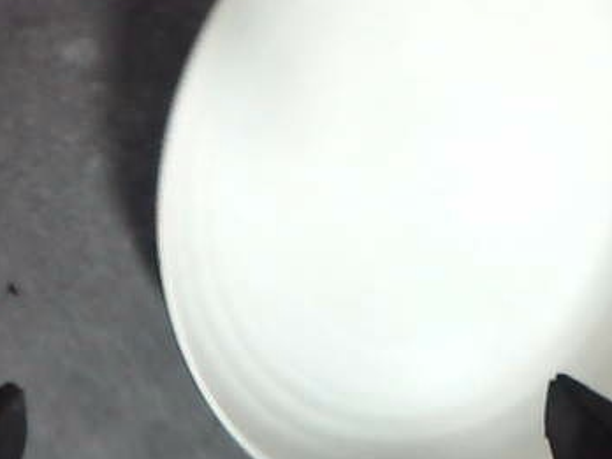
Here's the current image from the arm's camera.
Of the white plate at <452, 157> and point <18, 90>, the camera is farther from the white plate at <452, 157>.
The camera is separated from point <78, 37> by two hundred seventeen millimetres.
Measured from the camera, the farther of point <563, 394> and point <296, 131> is point <296, 131>.
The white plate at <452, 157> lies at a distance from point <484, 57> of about thirty-three millimetres.
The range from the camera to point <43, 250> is two hundred twenty-four millimetres.
